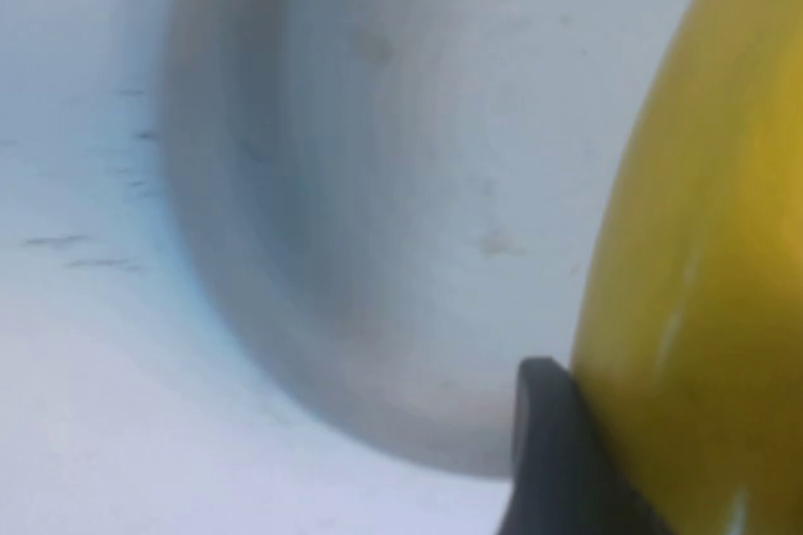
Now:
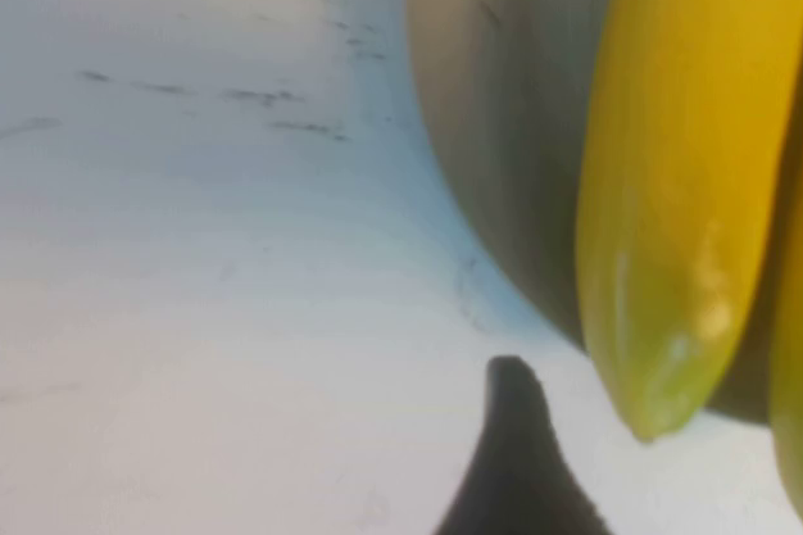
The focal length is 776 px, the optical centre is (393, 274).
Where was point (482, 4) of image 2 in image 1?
[253, 154]
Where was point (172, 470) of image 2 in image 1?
out of view
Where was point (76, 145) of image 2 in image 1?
out of view
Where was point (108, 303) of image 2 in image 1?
out of view
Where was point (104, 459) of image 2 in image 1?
out of view
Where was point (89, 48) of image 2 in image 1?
out of view
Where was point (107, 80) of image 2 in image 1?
out of view
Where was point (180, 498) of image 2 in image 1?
out of view
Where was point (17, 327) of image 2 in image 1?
out of view
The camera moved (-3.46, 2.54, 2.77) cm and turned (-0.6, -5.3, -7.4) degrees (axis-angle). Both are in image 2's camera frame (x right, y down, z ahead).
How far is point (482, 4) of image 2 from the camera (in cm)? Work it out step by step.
Same point in image 1: (253, 154)
Lens distortion: small
Without the rotation = (253, 154) rotated by (0.6, 5.3, 7.4) degrees = (343, 135)
Shift in x = 343 - 482 = -139 px
Pixels from centre = 343 - 393 = -50 px
Depth = (focal length · move right - pixels from centre · move ahead) / shift = (776 · (-3.46) - (-50) · 2.77) / (-139) = (-2684.96 - (-138.5)) / (-139) = -2546.46 / (-139) = 18.3 cm
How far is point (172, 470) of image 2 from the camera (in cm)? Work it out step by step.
Same point in image 1: out of view, so can't triangulate
Depth by eye ≈ 21.7 cm
